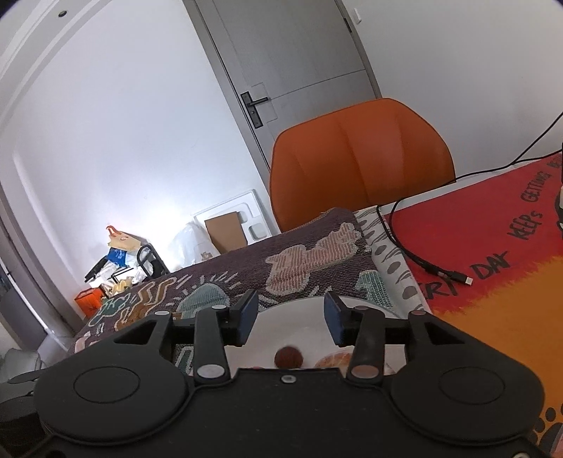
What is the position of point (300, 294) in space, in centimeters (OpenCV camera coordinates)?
(1.4, 7.4, 31.0)

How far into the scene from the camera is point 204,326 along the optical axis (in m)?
0.079

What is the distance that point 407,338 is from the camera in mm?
79

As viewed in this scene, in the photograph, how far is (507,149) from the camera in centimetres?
55.4

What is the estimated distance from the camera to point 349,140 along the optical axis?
0.658 m

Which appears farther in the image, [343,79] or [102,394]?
[343,79]

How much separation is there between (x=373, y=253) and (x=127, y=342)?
29.6 centimetres

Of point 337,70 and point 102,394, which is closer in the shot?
point 102,394

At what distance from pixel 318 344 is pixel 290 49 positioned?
62.44 inches

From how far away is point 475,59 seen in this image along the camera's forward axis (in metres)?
0.495

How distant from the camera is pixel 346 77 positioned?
4.452 ft

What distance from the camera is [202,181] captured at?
164.8cm

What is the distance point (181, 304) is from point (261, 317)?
0.666 ft

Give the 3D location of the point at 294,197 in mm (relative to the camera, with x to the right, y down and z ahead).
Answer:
(14, -87, 643)

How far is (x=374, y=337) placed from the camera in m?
0.073

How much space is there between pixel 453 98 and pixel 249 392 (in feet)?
3.435

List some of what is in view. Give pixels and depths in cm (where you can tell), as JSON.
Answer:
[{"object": "bowl", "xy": [291, 313], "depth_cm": 24.2}, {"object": "black cable", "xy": [422, 260]}, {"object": "pale fruit", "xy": [334, 359], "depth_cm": 19.0}, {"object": "small dark red fruit", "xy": [289, 356], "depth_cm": 22.0}]

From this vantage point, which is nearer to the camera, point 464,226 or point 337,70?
point 464,226
